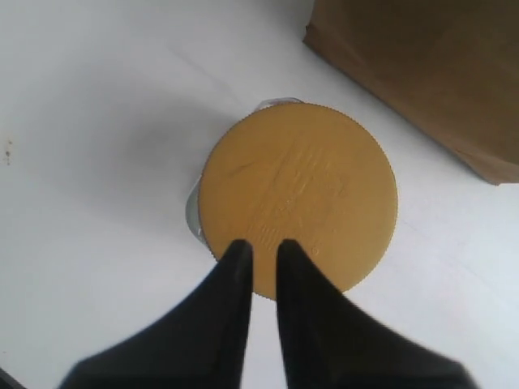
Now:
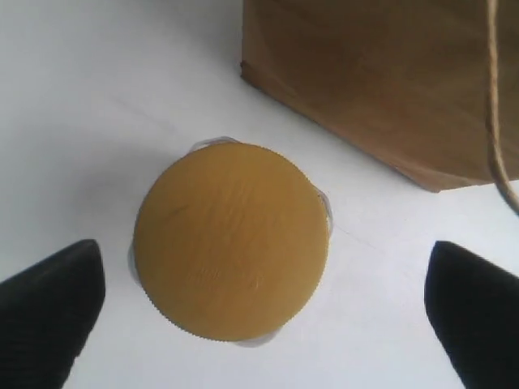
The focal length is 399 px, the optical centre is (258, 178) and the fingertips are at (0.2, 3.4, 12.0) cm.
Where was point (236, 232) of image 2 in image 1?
[301, 195]
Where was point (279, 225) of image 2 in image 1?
[347, 192]
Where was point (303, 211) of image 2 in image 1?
[374, 180]
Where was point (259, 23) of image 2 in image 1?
out of view
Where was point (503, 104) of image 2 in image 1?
out of view
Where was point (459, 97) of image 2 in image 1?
out of view
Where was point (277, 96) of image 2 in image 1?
[340, 65]
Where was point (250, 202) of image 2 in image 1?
[319, 165]
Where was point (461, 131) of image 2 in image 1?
out of view
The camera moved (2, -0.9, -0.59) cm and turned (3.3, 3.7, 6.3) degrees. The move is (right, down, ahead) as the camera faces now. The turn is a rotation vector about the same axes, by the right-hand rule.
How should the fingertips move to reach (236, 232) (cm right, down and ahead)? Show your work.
Match in image 1: (301, 195)
Lens distortion: small
Corrected for the turn = (301, 195) rotated by (-3.3, -3.7, -6.3) degrees = (278, 215)
Disparity in x = 278 − 236 = 42 px
Pixels from centre = 278 − 258 = 20 px
Depth = (focal length × move right − pixels from centre × move ahead) / disparity = (399 × 2 − 20 × (-0.59)) / 42 = (798 − (-11.8)) / 42 = 809.8 / 42 = 19.3 cm
Right of the camera = (x − centre x) × depth / focal length = (236 − 258) × 19.3 / 399 = -1.1 cm
Down from the camera = (y − centre y) × depth / focal length = (232 − 178) × 19.3 / 399 = 2.6 cm
From the fingertips = (right, down, depth) − fingertips = (-1.1, 2.6, 19.3) − (0.2, 3.4, 12.0) = (-1.3, -0.8, 7.3) cm
Would closing now pinch that exact spot? no
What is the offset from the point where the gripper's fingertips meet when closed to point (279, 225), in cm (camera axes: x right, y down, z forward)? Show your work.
Match in image 1: (347, 192)
Lens distortion: small
Corrected for the turn = (347, 192) rotated by (-3.3, -3.7, -6.3) degrees = (323, 206)
Disparity in x = 323 − 279 = 44 px
Pixels from centre = 323 − 258 = 65 px
Depth = (focal length × move right − pixels from centre × move ahead) / disparity = (399 × 2 − 65 × (-0.59)) / 44 = (798 − (-38.35)) / 44 = 836.35 / 44 = 19.0 cm
Right of the camera = (x − centre x) × depth / focal length = (279 − 258) × 19.0 / 399 = 1.0 cm
Down from the camera = (y − centre y) × depth / focal length = (225 − 178) × 19.0 / 399 = 2.2 cm
From the fingertips = (right, down, depth) − fingertips = (1.0, 2.2, 19.0) − (0.2, 3.4, 12.0) = (0.8, -1.2, 7.0) cm
Would closing now pinch that exact spot? no
